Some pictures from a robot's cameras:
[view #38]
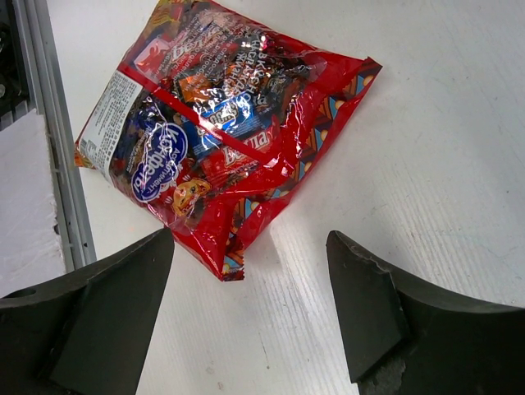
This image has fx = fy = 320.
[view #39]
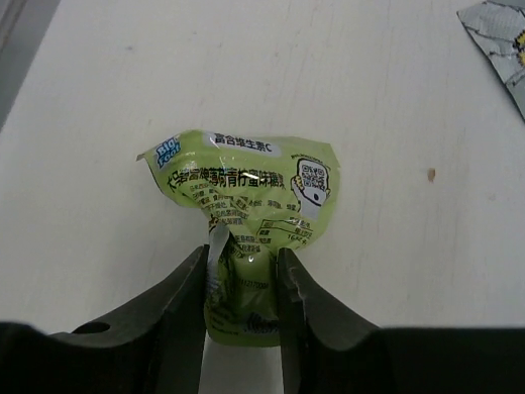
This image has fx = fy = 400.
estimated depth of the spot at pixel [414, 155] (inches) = 8
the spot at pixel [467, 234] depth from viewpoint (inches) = 7
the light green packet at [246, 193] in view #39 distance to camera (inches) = 6
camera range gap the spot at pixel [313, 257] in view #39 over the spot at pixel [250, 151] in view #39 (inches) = 1
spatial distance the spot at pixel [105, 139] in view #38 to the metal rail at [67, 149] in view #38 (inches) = 5
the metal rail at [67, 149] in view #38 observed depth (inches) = 15
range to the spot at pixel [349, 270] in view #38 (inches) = 5
